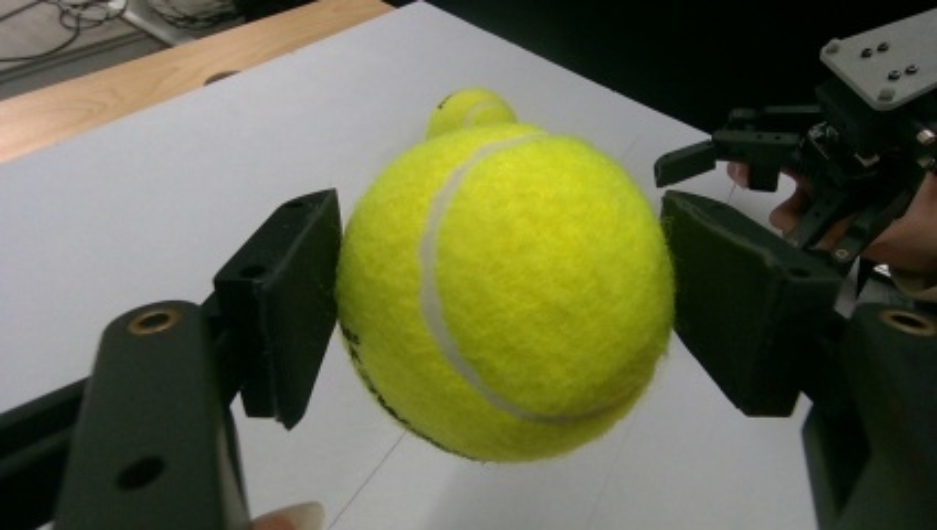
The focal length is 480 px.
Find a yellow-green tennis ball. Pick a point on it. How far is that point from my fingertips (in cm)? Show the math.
Where the fingertips would meet: at (489, 244), depth ≈ 10.8 cm
Yellow-green tennis ball: at (469, 107), depth ≈ 31.4 cm
Ahead = object depth − fingertip depth = 31.4 − 10.8 = 20.6 cm
Right of the fingertips ≈ -0.4 cm
Down from the fingertips ≈ -9.9 cm
Straight-line distance = √(ahead² + right² + down²) = √(20.6² + (-0.4)² + (-9.9)²) = 22.9 cm
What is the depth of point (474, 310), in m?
0.079
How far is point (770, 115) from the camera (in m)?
0.318
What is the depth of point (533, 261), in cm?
7.9
